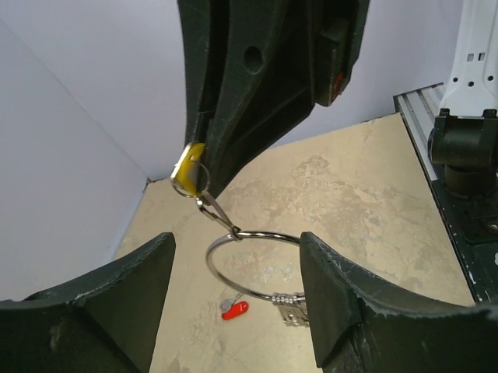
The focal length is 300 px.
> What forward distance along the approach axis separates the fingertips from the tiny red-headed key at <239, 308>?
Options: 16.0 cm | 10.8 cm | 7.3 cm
10.8 cm
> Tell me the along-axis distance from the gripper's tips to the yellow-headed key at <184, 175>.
1.5 cm.
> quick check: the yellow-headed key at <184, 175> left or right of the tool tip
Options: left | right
left
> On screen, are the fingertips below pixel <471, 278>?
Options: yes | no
no
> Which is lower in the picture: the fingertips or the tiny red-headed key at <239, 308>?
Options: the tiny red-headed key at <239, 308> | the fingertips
the tiny red-headed key at <239, 308>
